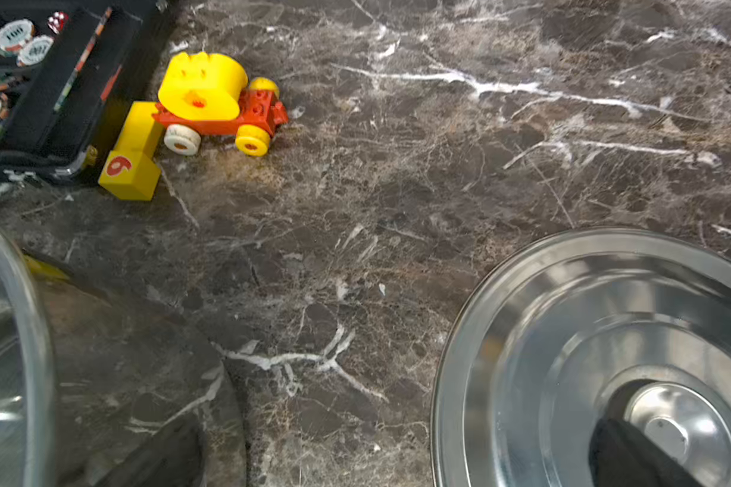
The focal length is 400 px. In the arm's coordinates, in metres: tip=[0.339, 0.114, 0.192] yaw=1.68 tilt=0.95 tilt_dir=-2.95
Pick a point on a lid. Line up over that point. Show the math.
Lid: at (618, 321)
Spot straight below the gripper: (424, 433)
Offset right in the image ≈ 0.129 m
Offset up in the image ≈ 0.061 m
Image right, in the arm's axes = (cos(yaw), sin(yaw)) = (cos(1.68), sin(1.68)) = (-0.109, 0.994)
Image up, in the arm's axes = (-sin(yaw), cos(yaw)) = (-0.994, -0.109)
Move = offset right × image right + offset up × image up = 0.129 × (-0.109, 0.994) + 0.061 × (-0.994, -0.109) = (-0.075, 0.122) m
New position = tip + move = (0.339, 0.114) + (-0.075, 0.122) = (0.264, 0.236) m
Length of the move = √((-0.075)² + 0.122²) = 0.143 m
Lined up before the move (within 0.02 m)? 0.143 ≥ 0.02, so no
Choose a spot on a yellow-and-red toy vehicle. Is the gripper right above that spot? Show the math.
Yellow-and-red toy vehicle: at (209, 98)
Spot straight below the gripper: (424, 433)
Offset right in the image ≈ -0.161 m
Offset up in the image ≈ 0.215 m
Image right, in the arm's axes = (cos(yaw), sin(yaw)) = (cos(1.68), sin(1.68)) = (-0.109, 0.994)
Image up, in the arm's axes = (-sin(yaw), cos(yaw)) = (-0.994, -0.109)
Move = offset right × image right + offset up × image up = -0.161 × (-0.109, 0.994) + 0.215 × (-0.994, -0.109) = (-0.196, -0.183) m
New position = tip + move = (0.339, 0.114) + (-0.196, -0.183) = (0.143, -0.069) m
Length of the move = √((-0.196)² + (-0.183)²) = 0.268 m
Lined up (within 0.02 m)? 0.268 ≥ 0.02, so no
